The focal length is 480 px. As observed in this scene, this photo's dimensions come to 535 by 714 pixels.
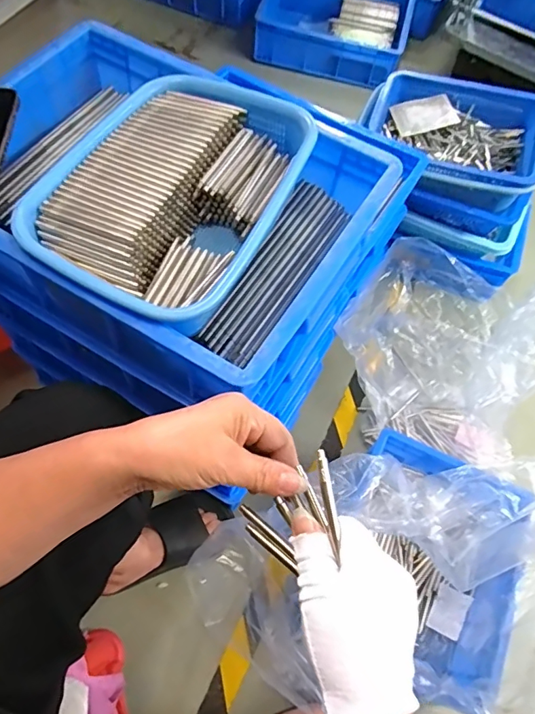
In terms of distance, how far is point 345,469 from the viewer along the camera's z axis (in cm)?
72.5

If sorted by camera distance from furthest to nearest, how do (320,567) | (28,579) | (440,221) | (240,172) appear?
(440,221)
(240,172)
(28,579)
(320,567)

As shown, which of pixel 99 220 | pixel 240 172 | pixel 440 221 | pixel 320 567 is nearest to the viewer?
pixel 320 567

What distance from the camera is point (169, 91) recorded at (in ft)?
1.76

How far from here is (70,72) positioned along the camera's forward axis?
22.21 inches

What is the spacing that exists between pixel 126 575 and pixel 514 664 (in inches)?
24.99

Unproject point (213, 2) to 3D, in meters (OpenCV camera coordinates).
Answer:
(-0.162, -1.025, 1.480)

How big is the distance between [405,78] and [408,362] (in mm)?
548

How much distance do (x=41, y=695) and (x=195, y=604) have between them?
0.36 metres

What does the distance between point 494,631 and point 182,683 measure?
448mm

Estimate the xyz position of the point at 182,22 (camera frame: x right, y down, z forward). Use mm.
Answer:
(-254, -980, 1491)

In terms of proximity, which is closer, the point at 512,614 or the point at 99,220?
the point at 99,220

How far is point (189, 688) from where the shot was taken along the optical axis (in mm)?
660

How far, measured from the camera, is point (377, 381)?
2.998 ft

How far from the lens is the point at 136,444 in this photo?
29.4 centimetres

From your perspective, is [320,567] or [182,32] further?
[182,32]

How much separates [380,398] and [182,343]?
59.7 cm

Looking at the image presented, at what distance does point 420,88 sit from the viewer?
1.00m

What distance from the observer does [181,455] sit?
0.29 meters

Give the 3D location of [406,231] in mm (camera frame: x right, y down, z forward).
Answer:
(266, -239, 969)

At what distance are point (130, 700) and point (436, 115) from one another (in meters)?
1.15

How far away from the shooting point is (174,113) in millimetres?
520
